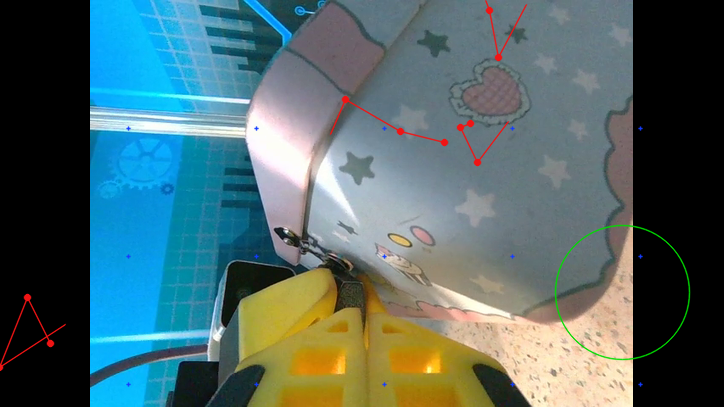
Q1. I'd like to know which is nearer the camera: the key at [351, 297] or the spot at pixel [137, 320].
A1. the key at [351, 297]

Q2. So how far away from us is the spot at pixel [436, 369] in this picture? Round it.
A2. 3 inches

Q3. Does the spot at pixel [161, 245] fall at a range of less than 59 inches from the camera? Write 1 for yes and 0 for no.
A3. 1

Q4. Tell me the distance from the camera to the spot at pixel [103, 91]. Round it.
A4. 30 inches

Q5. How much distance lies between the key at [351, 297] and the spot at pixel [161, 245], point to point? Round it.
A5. 31 inches

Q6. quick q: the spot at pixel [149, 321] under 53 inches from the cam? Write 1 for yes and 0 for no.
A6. 1

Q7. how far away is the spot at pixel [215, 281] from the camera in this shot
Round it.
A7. 29 inches

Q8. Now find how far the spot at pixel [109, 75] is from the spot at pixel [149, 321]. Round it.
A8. 21 inches

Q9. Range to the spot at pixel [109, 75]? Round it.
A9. 28 inches

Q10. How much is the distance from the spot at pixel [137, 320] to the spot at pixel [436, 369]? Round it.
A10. 32 inches

